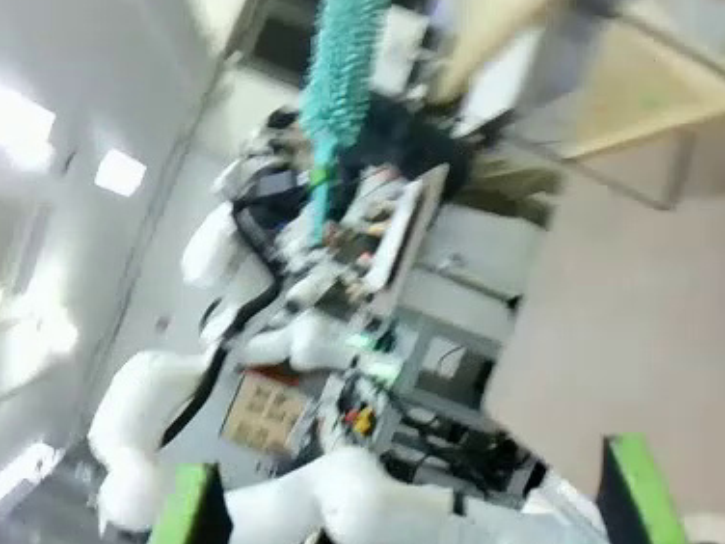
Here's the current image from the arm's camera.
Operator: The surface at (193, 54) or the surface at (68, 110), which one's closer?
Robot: The surface at (68, 110)
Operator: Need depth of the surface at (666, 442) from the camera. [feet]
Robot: 2.2 ft
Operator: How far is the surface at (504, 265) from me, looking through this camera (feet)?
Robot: 10.8 ft
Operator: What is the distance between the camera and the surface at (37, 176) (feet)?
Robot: 10.3 ft
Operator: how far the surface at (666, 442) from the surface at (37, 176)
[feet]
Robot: 10.4 ft
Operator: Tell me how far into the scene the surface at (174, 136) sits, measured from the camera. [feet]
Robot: 17.9 ft
